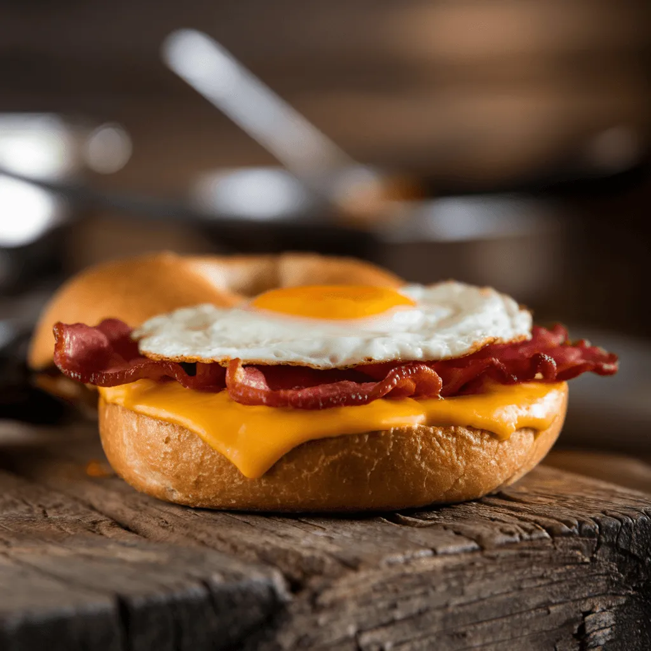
I'm checking: the melted cheddar cheese further than 350 millimetres from the camera?
Answer: nope
What depth would a depth sensor at the camera report for the breakfast sandwich?
Answer: approximately 270 millimetres
Is the fried egg less than 500 millimetres out from the lens?
Answer: yep
How far away does the crispy bacon seen at column 331, row 385 sit from the point where this was shot?
Answer: approximately 272 millimetres
So how far away from us is the golden brown bun seen at column 324, row 466 in this picture?
Answer: approximately 272 millimetres
What depth would a depth sensor at the camera report for the spot at column 348, row 396?
Answer: approximately 269 millimetres
